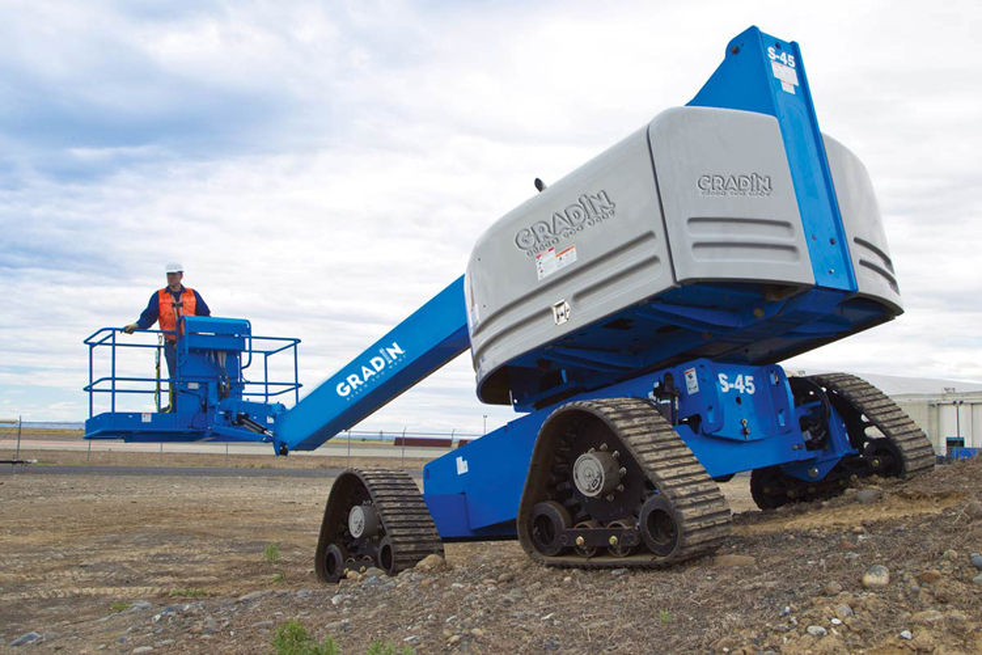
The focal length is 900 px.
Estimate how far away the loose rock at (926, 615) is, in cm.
343.9
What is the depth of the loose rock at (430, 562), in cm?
659.8
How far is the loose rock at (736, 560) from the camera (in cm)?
475.8
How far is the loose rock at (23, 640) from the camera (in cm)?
587.1
